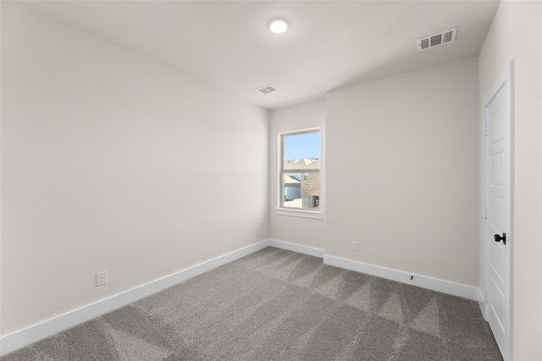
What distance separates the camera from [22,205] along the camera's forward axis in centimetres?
187

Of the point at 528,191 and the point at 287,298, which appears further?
the point at 287,298

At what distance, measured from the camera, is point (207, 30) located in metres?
2.17

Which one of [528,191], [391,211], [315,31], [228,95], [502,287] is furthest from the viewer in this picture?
[228,95]

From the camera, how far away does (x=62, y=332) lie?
201 centimetres

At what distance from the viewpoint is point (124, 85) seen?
8.16 ft

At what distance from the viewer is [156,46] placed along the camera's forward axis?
2.43 meters

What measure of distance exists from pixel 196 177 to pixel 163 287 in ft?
4.75

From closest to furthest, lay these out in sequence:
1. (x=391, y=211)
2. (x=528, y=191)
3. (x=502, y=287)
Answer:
(x=528, y=191)
(x=502, y=287)
(x=391, y=211)

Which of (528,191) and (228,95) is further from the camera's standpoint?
(228,95)

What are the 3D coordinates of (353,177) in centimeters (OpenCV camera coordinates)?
(121, -4, 340)

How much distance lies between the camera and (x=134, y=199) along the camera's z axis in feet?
8.47

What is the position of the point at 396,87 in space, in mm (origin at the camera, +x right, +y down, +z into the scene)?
(1653, -1225, 3051)

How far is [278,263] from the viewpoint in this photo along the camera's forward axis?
12.0ft

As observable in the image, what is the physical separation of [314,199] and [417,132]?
199 cm

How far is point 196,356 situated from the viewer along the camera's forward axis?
175 cm

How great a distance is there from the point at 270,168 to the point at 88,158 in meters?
3.00

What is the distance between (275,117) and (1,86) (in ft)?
11.8

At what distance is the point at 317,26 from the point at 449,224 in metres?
2.59

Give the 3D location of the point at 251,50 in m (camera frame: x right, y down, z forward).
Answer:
(-0.21, -1.40, 2.49)

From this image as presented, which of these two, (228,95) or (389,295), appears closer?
(389,295)

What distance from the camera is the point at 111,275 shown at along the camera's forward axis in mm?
2389

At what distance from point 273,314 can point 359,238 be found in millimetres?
1708
